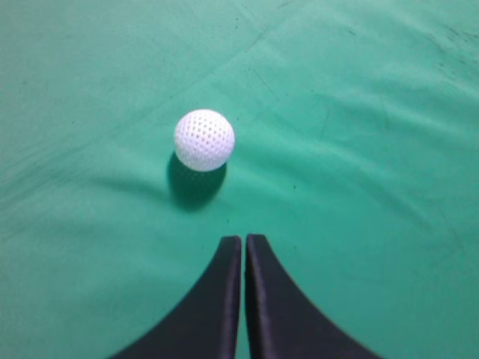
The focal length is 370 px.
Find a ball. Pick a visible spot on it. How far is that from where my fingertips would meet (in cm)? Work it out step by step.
Where the fingertips would meet: pixel (246, 264), depth ≈ 12.0 cm
Ball: pixel (203, 132), depth ≈ 22.2 cm
Forward = object depth − fingertip depth = 22.2 − 12.0 = 10.2 cm
Right of the fingertips ≈ -2.4 cm
Down from the fingertips ≈ -5.2 cm
Distance = √(forward² + right² + down²) = √(10.2² + (-2.4)² + (-5.2)²) = 11.7 cm
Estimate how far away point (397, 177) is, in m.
0.275
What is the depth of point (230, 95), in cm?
27.2
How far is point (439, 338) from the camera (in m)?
0.259
